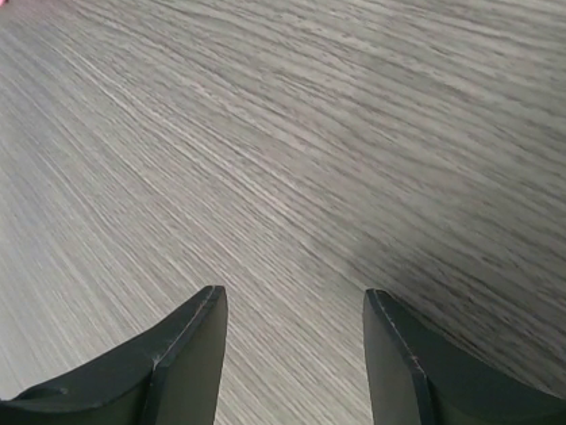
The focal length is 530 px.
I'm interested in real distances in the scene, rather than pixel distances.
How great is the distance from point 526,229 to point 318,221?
2.57 inches

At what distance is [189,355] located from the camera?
4.03 inches

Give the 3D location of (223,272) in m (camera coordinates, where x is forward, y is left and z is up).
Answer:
(0.205, 0.023, -0.023)

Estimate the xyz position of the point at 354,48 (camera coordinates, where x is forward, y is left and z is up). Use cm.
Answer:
(15.2, -2.1, 4.7)

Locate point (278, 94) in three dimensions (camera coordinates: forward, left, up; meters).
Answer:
(0.176, 0.001, 0.039)

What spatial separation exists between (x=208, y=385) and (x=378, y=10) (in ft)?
0.351

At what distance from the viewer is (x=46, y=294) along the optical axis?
1.137 ft

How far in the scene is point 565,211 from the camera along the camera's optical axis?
0.369 ft

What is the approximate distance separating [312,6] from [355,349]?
10.5cm

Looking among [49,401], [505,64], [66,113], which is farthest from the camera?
[66,113]

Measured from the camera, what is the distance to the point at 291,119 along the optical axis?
17.2 centimetres

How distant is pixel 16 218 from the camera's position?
37.9cm

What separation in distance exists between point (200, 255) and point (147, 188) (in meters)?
0.048

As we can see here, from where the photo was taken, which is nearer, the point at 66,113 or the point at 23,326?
the point at 66,113

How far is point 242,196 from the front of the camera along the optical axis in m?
0.193

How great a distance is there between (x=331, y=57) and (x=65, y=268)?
0.231 meters

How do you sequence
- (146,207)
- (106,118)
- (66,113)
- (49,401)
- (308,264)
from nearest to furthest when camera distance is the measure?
1. (49,401)
2. (308,264)
3. (146,207)
4. (106,118)
5. (66,113)

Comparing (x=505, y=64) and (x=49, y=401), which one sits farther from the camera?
(x=505, y=64)

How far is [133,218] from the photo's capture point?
254 millimetres

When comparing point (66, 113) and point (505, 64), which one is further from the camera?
point (66, 113)

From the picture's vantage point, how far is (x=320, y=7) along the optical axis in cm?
16.0

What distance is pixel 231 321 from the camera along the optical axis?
0.666 feet

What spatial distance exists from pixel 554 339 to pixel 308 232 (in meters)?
0.079
